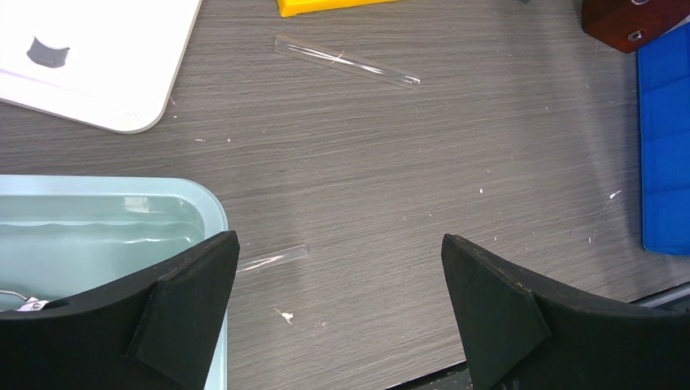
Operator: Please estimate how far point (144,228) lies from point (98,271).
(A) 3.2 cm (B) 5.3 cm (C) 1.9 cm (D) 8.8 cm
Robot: (B) 5.3 cm
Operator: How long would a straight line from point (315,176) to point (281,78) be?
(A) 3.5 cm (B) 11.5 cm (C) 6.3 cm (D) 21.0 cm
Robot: (B) 11.5 cm
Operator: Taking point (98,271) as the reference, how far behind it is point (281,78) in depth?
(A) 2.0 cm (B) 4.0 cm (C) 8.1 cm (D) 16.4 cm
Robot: (C) 8.1 cm
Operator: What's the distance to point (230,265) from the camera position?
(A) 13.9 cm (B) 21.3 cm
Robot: (A) 13.9 cm
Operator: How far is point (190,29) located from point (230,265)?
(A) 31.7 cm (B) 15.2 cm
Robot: (A) 31.7 cm
